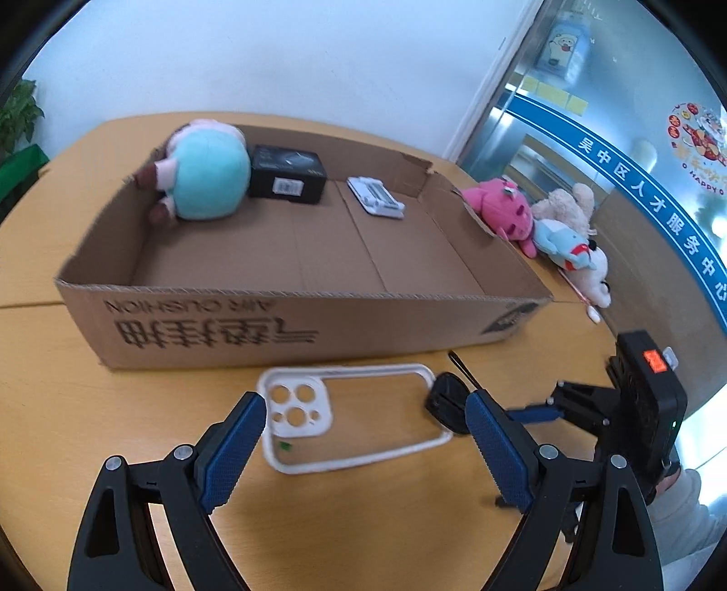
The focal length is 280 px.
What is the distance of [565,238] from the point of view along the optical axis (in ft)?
1.744

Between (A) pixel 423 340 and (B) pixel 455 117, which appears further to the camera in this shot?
(B) pixel 455 117

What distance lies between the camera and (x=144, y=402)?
14.5 cm

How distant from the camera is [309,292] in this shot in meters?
0.147

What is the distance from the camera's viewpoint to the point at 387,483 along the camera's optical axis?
0.576 feet

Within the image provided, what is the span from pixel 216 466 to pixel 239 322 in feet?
0.316

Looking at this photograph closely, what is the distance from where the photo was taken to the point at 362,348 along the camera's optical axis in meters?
0.220

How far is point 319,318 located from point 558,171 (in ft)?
3.377

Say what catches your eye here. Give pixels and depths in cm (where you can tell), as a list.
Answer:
- wooden table (55, 409)
- phone case (350, 412): 20.4 cm

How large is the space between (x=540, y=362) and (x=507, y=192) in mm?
391

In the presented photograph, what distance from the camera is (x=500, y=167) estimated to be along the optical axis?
945 mm

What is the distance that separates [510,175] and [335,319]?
110.4 cm

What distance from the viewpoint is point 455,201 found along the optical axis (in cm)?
42.9

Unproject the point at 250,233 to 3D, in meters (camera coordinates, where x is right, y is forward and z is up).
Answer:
(-0.127, 0.284, 0.089)

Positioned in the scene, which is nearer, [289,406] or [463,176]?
[289,406]

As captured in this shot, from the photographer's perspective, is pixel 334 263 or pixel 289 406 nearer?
pixel 289 406

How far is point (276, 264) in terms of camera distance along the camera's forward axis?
26.9 cm

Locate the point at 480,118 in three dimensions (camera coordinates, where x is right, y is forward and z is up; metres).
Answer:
(0.489, 0.886, 0.824)
